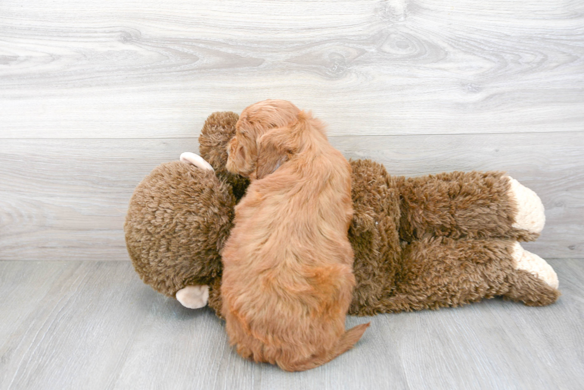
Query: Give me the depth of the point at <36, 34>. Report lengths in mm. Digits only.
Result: 854
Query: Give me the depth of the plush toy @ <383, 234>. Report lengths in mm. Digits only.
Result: 785
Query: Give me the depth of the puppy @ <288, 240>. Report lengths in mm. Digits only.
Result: 675
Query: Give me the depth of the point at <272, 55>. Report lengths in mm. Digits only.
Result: 845
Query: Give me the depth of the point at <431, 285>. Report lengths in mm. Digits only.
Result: 799
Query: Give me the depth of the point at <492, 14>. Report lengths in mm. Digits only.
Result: 834
